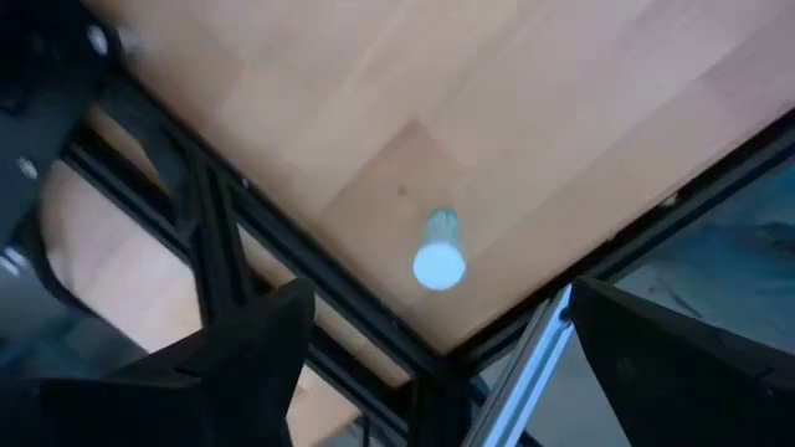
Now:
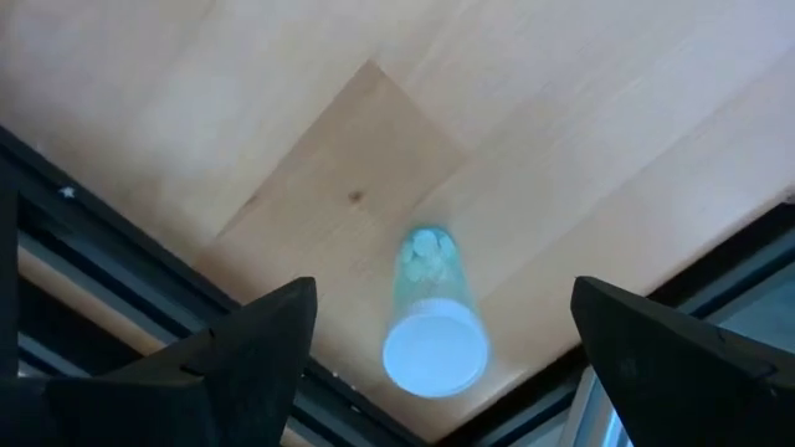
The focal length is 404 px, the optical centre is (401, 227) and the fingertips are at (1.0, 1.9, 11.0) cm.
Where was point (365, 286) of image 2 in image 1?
[405, 243]
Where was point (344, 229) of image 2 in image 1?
[395, 208]
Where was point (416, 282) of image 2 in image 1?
[431, 235]
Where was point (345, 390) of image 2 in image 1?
[389, 310]
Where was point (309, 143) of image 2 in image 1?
[377, 161]
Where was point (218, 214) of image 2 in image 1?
[321, 199]
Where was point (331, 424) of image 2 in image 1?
[382, 329]
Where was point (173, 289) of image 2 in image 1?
[298, 240]
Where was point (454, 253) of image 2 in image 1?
[456, 224]
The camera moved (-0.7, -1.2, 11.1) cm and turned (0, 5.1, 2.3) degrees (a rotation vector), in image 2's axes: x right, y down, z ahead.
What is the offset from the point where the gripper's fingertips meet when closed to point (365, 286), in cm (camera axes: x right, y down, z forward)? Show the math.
In image 1: (405, 243)
Lens distortion: small
With the camera's turn undone = (405, 243) rotated by (0, -5.1, -2.3) degrees = (370, 244)
Shift in y = 244 − 286 = -42 px
Pixels from centre = 244 − 227 = 17 px
Depth = (focal length × move down − pixels from centre × move ahead) / shift = (404 × (-1.2) − 17 × 11.1) / (-42) = (-484.8 − 188.7) / (-42) = -673.5 / (-42) = 16.0 cm
Right of the camera = (x − centre x) × depth / focal length = (365 − 401) × 16.0 / 404 = -1.4 cm
Down from the camera = (y − centre y) × depth / focal length = (286 − 227) × 16.0 / 404 = 2.3 cm
Offset = (right, down, depth) − fingertips = (-1.4, 2.3, 16.0) − (1.0, 1.9, 11.0) = (-2.4, 0.4, 5.0) cm
Between the fingers? no
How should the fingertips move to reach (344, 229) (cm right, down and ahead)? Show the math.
In image 1: (395, 208)
Lens distortion: small, but the point shifts too little to triangulate reliably
Depth by eye ≈ 15.5 cm
Right of the camera = (x − centre x) × depth / focal length = (344 − 401) × 15.5 / 404 = -2.2 cm
Down from the camera = (y − centre y) × depth / focal length = (229 − 227) × 15.5 / 404 = 0.1 cm
Offset = (right, down, depth) − fingertips = (-2.2, 0.1, 15.5) − (1.0, 1.9, 11.0) = (-3.2, -1.8, 4.5) cm
Between the fingers? no
